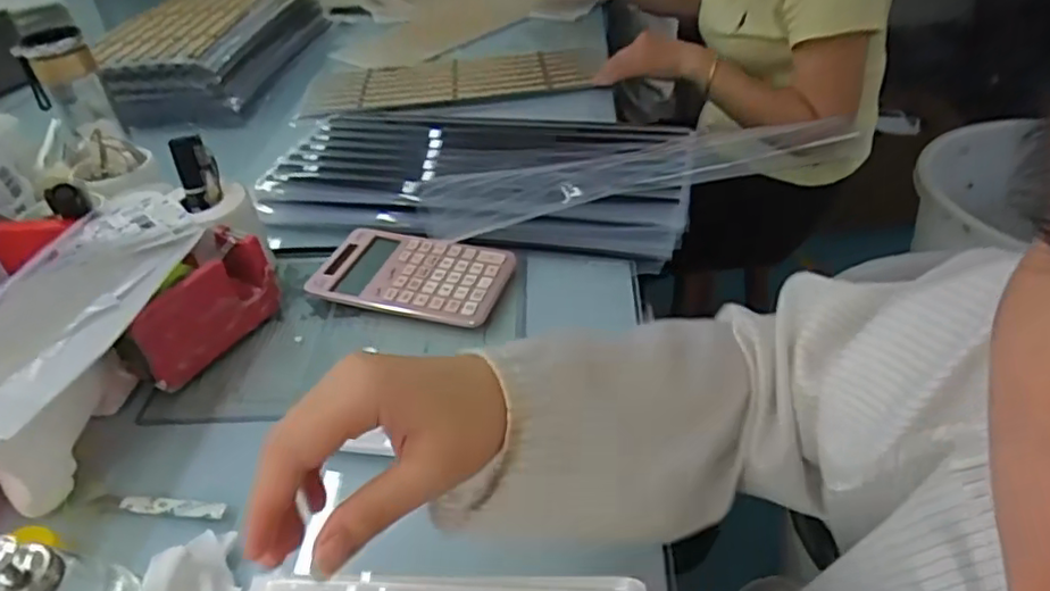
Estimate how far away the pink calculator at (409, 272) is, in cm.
64.6
